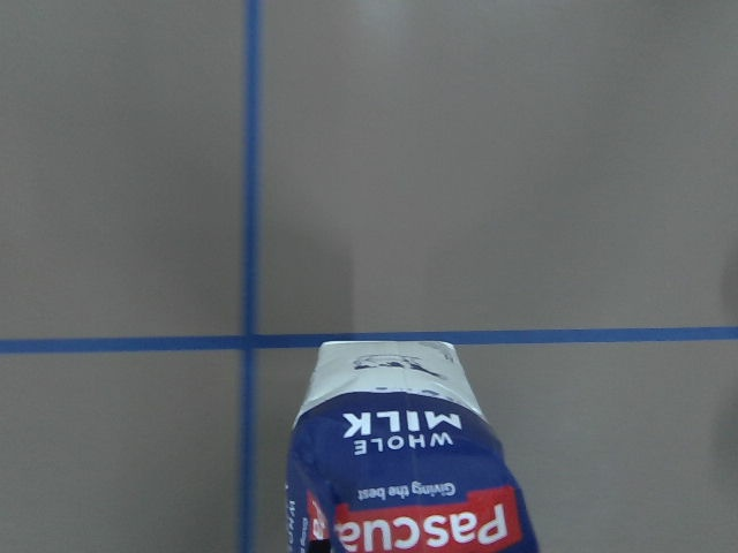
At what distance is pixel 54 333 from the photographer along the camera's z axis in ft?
1.14

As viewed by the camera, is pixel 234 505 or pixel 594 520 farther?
pixel 594 520

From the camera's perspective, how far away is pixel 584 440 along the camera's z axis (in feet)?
1.31

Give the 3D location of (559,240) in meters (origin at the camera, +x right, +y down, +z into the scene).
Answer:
(0.136, -0.028, 0.383)

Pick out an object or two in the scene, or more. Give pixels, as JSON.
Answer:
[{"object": "carton", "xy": [399, 471]}]

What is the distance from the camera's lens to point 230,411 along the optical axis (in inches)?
14.41

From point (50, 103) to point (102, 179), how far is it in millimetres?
57

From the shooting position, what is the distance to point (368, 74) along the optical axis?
35.9 centimetres

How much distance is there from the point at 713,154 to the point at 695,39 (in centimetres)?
8.3

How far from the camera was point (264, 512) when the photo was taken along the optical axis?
374mm

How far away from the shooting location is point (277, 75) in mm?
353

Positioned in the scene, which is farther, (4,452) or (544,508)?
(544,508)

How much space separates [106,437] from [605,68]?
0.43m

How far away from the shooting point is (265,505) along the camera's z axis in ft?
1.23

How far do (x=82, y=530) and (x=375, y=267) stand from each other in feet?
0.88

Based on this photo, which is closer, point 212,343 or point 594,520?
point 212,343

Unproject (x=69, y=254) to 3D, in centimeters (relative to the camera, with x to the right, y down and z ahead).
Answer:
(-19.5, -1.7, 34.8)

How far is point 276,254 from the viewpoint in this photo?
361 millimetres
